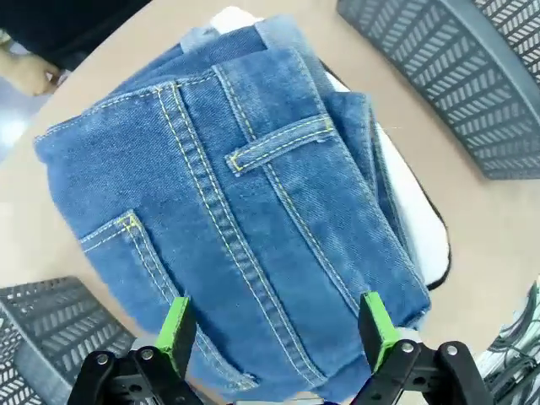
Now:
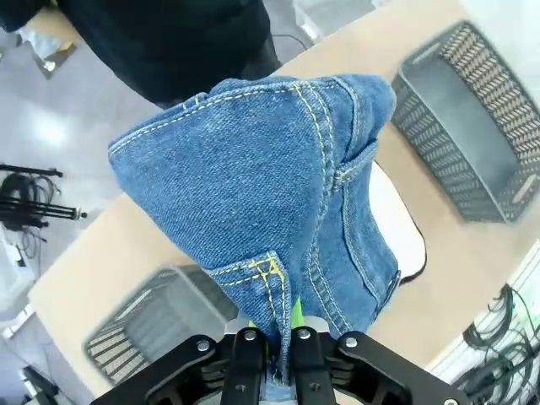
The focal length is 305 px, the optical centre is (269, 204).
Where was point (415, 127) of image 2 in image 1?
[396, 25]
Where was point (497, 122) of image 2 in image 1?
[509, 41]
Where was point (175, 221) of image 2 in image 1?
moved
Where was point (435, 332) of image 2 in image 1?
hidden
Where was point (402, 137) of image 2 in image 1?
[375, 49]
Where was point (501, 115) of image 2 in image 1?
[515, 28]
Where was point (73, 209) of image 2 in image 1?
hidden
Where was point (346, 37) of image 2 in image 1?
out of view
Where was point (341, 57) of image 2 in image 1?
out of view
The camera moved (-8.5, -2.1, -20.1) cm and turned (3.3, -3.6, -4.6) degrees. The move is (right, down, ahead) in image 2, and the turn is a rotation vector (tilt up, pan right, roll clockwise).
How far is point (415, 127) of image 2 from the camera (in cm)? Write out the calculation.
Same point in image 1: (396, 25)
Lens distortion: too large to triangulate
Estimated depth ≈ 43.4 cm
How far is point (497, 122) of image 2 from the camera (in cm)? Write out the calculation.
Same point in image 1: (509, 41)
Lens distortion: too large to triangulate
Estimated depth ≈ 47.7 cm
